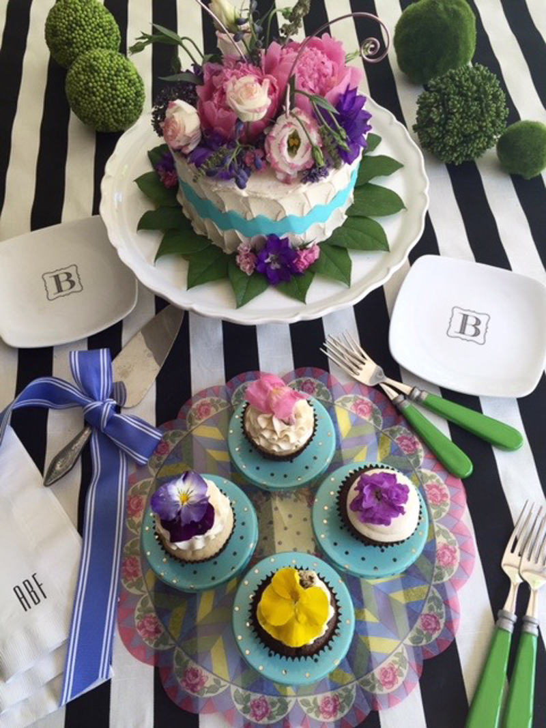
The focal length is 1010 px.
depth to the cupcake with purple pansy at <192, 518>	810 mm.
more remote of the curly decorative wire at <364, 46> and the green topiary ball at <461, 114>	The green topiary ball.
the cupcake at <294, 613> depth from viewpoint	780 mm.
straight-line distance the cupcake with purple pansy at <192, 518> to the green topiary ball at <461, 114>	526 mm.
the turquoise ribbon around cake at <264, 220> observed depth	889 mm.
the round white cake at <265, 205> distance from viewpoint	875 mm.
